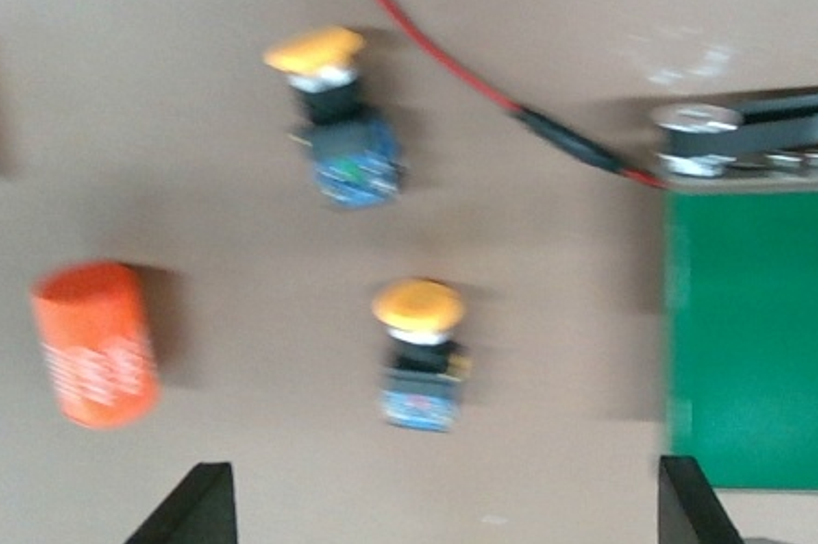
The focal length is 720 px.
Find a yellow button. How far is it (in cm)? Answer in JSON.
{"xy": [413, 306], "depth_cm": 36.3}
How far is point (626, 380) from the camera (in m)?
0.397
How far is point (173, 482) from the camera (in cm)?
46.8
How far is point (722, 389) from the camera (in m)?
0.311
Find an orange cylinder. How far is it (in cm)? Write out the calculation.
Pixel: (89, 308)
Endpoints: (81, 266), (111, 426)
Size in pixels = √((111 - 81)² + (426 - 266)²) = 163 px
Real size ≈ 9.0 cm
Depth = focal length · real size / size in pixels = 720 · 9.0 / 163 = 39.8 cm
